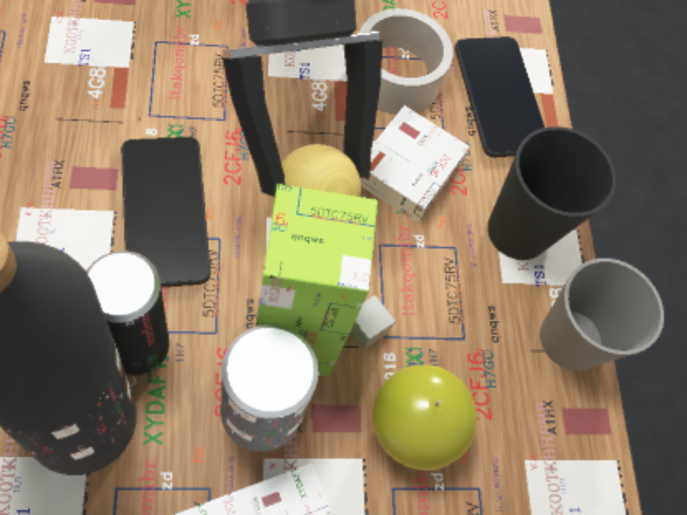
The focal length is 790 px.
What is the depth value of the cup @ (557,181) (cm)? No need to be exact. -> ~72 centimetres.
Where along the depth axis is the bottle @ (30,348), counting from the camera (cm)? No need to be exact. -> ~38 centimetres.
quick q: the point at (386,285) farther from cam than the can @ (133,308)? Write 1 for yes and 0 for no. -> 1
